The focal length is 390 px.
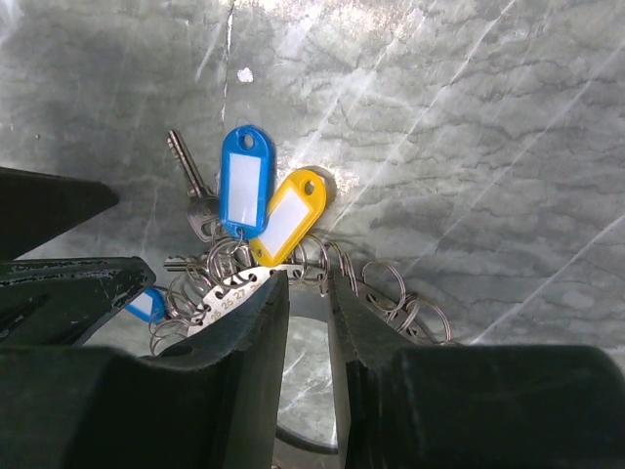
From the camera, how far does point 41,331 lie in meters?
0.128

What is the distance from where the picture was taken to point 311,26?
136 millimetres

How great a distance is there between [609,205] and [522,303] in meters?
0.046

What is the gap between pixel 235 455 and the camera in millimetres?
76

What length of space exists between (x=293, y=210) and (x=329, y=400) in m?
0.106

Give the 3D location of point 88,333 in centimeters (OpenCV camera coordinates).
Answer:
(-8.5, 3.7, 14.0)

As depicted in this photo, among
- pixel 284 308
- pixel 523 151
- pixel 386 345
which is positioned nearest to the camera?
pixel 386 345

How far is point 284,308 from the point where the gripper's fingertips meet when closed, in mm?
15

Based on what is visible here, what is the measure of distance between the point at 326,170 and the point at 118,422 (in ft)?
0.411

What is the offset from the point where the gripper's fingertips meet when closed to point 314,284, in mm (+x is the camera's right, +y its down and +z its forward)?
(3, 5, 25)

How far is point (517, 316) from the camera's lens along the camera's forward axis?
15.0cm

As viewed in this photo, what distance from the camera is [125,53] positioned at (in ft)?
0.536

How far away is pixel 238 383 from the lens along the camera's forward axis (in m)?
0.075

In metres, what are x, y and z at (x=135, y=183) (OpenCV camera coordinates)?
(-0.091, -0.024, 0.188)

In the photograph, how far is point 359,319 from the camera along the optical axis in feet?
0.315

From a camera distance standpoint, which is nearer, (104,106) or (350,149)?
(350,149)

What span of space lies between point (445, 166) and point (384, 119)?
0.028m

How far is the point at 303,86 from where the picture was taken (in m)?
0.145

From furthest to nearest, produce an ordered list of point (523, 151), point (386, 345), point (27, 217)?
point (27, 217), point (523, 151), point (386, 345)

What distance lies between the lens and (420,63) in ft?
0.424

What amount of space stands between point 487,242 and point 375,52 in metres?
0.080

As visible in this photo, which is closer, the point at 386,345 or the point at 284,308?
the point at 386,345

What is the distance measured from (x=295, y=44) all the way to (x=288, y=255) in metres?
0.084

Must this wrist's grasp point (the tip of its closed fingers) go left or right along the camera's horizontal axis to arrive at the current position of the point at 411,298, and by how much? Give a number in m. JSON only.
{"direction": "right", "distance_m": 0.044}

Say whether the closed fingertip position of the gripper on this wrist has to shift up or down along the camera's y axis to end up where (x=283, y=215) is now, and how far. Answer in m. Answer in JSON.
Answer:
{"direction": "up", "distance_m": 0.026}

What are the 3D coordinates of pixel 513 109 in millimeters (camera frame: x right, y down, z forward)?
(64, -40, 125)
